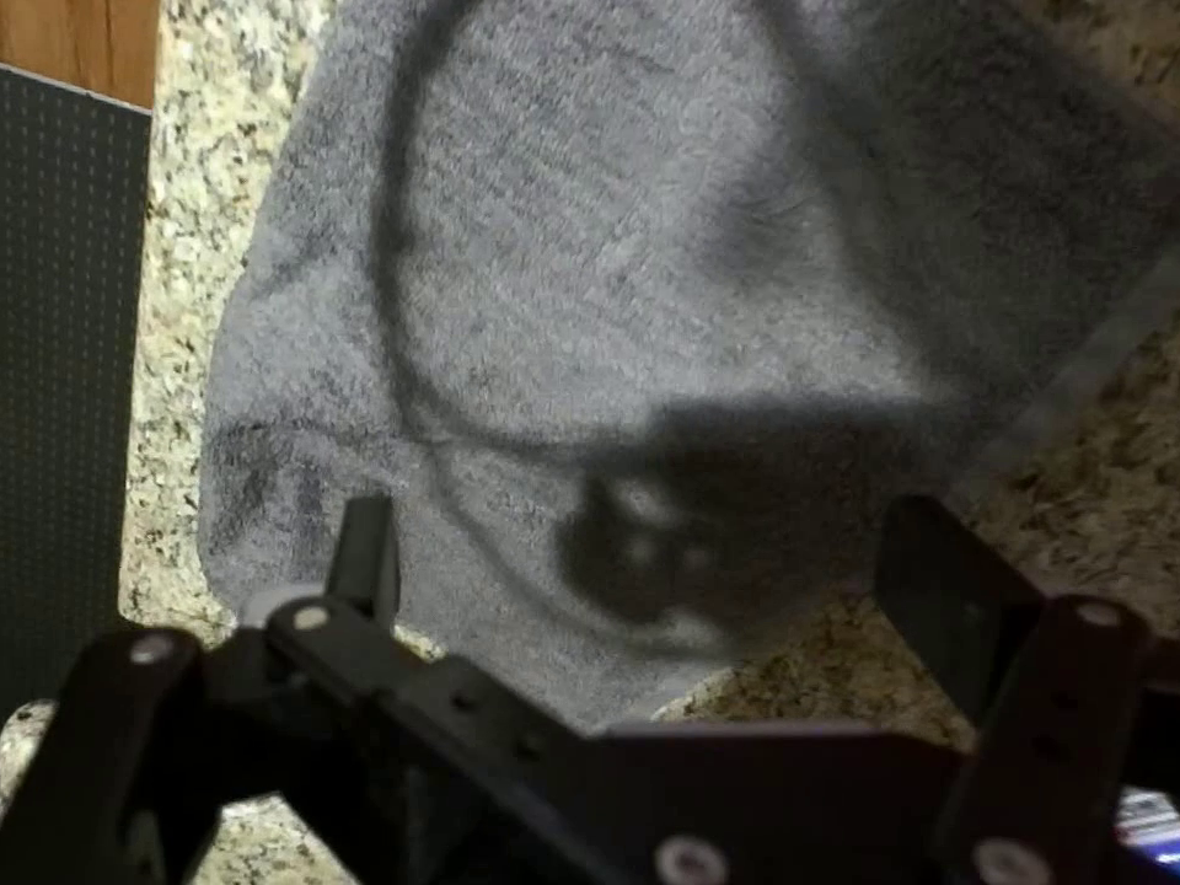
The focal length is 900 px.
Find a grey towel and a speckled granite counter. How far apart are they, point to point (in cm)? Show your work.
Grey towel: at (616, 246), depth ≈ 36.4 cm
Speckled granite counter: at (186, 283), depth ≈ 40.7 cm
Offset across the image ≈ 18.7 cm
Depth offset = 40.7 - 36.4 = 4.3 cm
Total distance = sqrt(offset across the image^2 + depth offset^2) = sqrt(18.7^2 + 4.3^2) = 19.2 cm
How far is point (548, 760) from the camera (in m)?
0.083
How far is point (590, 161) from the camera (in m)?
0.349
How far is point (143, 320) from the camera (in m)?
0.422
